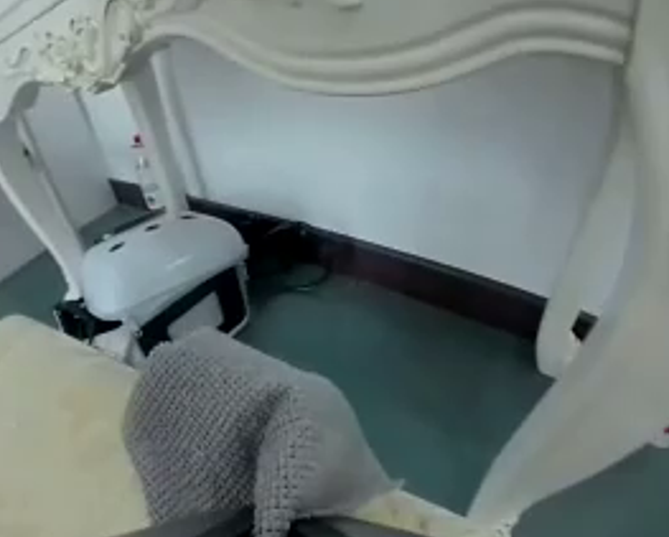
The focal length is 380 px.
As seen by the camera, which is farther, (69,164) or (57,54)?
(69,164)

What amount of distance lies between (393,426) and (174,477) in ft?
1.795

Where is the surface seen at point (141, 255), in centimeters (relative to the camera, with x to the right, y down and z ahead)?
(-31.4, -2.6, 57.9)

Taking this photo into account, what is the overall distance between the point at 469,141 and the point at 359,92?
1.678 ft

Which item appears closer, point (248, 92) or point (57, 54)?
point (57, 54)

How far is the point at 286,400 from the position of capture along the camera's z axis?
10.4 cm

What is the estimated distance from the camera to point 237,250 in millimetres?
684

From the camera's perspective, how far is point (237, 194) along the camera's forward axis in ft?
3.192

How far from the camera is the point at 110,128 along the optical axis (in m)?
1.143

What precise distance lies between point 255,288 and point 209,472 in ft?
2.625

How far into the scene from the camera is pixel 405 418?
60.0 centimetres

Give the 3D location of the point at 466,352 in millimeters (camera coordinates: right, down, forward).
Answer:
(250, 153, 700)

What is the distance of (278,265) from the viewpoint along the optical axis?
942 mm

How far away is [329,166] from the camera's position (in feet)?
2.562

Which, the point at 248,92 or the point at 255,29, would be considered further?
the point at 248,92

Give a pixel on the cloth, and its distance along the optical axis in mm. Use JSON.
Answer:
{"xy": [225, 416], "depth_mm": 101}

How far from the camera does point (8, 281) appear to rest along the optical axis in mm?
1019

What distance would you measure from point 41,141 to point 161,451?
1396mm
